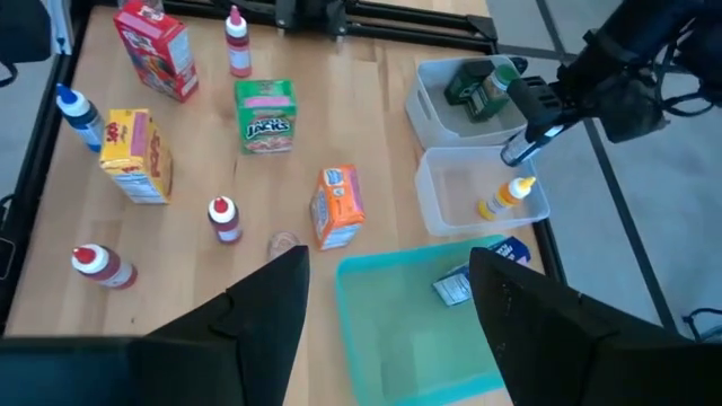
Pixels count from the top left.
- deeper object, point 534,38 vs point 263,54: Point 534,38.
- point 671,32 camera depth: 0.3 m.
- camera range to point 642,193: 1.9 m.
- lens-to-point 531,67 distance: 2.1 m.
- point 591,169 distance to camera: 1.8 m.
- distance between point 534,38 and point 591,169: 0.9 m.
